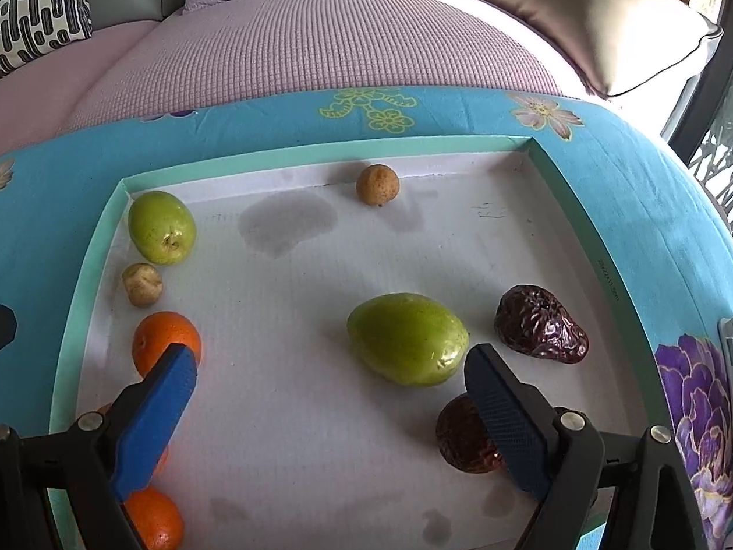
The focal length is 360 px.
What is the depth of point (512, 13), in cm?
46.5
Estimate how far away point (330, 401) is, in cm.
15.2
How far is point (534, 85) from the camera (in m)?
0.342
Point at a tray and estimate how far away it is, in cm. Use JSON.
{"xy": [308, 478], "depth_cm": 13.1}
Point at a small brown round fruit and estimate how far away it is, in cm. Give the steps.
Location: (376, 186)
Opposite edges: (357, 195), (396, 174)
Apparent size = √((396 − 357)² + (195 − 174)²) = 44 px
Actual size ≈ 2.7 cm
Depth = focal length × actual size / apparent size = 360 × 2.7 / 44 = 22.1 cm
